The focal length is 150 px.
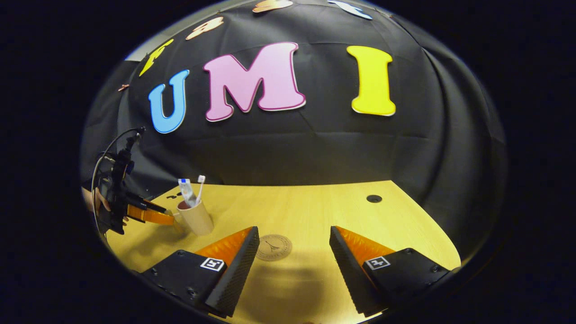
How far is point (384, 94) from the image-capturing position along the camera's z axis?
1.142ft

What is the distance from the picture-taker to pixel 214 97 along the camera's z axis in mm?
426

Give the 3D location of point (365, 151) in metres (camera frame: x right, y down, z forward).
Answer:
(0.266, -0.056, 0.453)

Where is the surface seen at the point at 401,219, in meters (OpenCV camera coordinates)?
(0.284, 0.154, 0.257)

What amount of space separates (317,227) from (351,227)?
8.3cm

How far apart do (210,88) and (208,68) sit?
111mm

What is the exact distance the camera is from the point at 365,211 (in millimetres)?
336

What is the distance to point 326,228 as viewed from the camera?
0.306m

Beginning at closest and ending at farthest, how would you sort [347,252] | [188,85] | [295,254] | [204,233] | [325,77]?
1. [347,252]
2. [295,254]
3. [204,233]
4. [325,77]
5. [188,85]

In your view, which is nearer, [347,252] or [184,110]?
[347,252]

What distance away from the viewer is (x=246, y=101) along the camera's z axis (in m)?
0.427

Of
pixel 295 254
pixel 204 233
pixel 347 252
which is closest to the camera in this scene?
pixel 347 252

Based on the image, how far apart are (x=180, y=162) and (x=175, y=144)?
117mm

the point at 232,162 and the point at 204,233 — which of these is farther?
the point at 232,162

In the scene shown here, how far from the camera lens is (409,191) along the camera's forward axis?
471 millimetres

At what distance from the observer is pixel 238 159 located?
21.49 inches

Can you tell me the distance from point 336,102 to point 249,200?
467mm

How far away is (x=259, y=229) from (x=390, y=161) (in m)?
0.514

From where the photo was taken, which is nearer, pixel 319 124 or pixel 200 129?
pixel 319 124

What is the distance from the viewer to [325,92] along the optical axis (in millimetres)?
386

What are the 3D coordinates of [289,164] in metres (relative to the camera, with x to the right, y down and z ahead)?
(0.000, -0.008, 0.523)

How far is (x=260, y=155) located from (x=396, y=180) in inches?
21.95

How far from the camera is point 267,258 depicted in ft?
0.763
